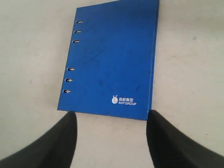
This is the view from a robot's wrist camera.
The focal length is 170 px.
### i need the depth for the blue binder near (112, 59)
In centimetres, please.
The blue binder near (112, 59) is at a depth of 26.3 centimetres.

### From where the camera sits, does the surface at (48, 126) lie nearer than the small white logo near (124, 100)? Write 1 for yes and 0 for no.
0

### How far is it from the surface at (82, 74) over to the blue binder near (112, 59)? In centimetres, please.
The segment joining the surface at (82, 74) and the blue binder near (112, 59) has a length of 5.4 centimetres.

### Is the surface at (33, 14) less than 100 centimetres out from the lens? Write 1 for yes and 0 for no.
1

